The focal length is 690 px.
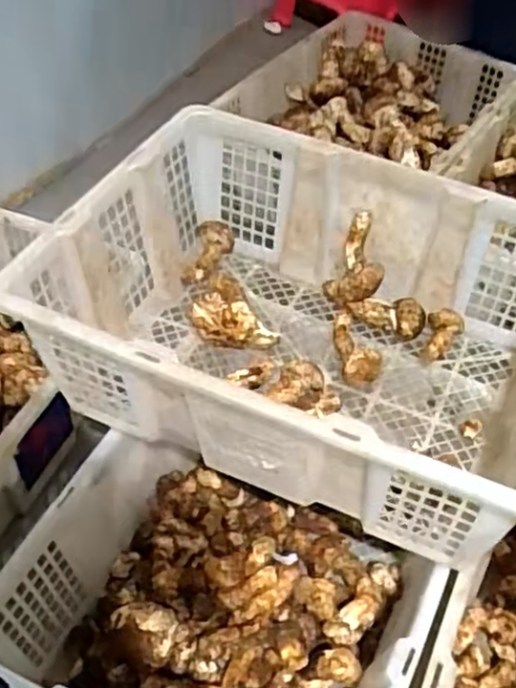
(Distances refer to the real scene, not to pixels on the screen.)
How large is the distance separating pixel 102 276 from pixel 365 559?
0.431 meters

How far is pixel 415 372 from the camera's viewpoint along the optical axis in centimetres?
76.9

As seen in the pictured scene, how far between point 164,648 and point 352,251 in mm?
469

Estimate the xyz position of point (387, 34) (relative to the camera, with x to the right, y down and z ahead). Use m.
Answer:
(0.245, -0.579, 1.338)

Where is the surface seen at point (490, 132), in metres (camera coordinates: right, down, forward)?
(0.379, -0.344, 1.132)

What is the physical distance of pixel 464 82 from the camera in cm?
130.7

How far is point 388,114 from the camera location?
3.962ft

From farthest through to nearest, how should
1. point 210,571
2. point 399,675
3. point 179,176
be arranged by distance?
point 179,176 > point 210,571 > point 399,675

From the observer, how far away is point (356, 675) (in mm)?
660

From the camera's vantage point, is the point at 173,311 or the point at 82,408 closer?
the point at 82,408

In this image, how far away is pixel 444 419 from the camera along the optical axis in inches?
28.35

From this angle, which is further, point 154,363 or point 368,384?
point 368,384

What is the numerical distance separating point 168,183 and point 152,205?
0.034m

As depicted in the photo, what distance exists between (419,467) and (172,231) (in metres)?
0.472

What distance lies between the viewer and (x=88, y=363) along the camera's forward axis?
62.8cm

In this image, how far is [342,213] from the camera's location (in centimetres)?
79.6

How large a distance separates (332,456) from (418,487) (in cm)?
7.4

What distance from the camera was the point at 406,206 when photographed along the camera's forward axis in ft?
2.506

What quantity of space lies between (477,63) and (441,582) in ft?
3.364

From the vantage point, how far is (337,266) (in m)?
0.850

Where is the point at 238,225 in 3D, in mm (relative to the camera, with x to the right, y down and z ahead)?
(-23, -147, 885)

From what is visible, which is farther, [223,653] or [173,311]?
[173,311]

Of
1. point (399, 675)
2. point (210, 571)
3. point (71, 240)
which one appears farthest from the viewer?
point (210, 571)
